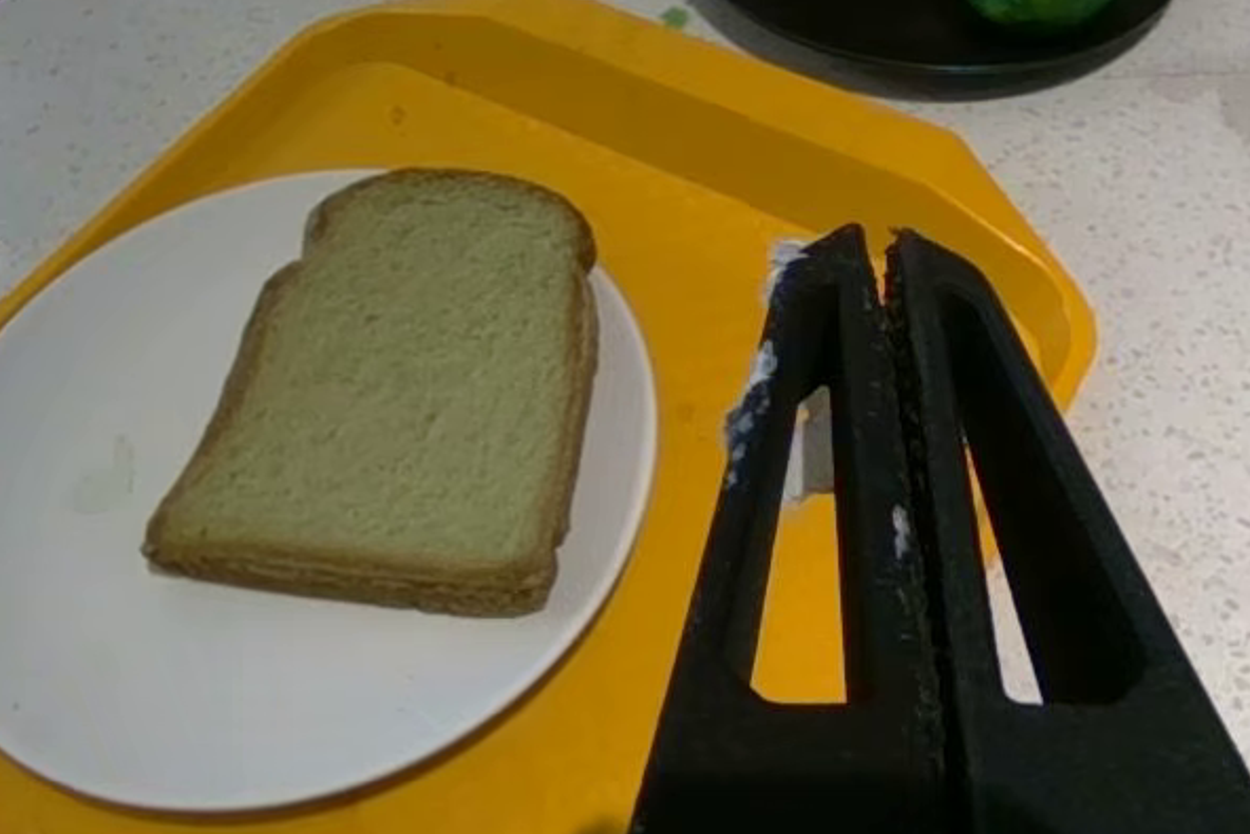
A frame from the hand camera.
the bread at (379, 476) width estimate: 104 mm
